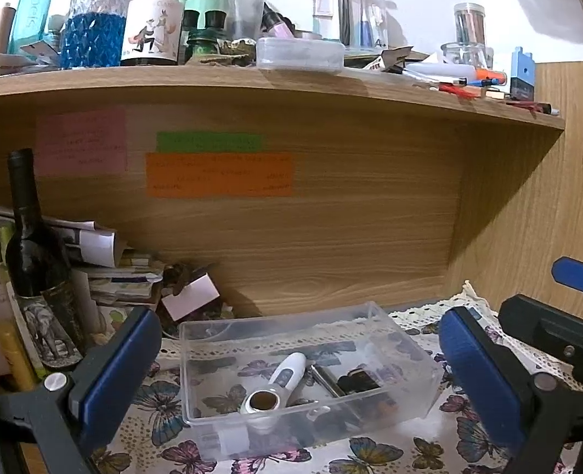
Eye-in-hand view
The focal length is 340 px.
<question>If I'm looking through this camera, how far away is the white thermometer (inches)? Round it. If something is missing from the image, reply "skip".</question>
<answer>14 inches.</answer>
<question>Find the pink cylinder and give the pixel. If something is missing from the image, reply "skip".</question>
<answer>skip</answer>
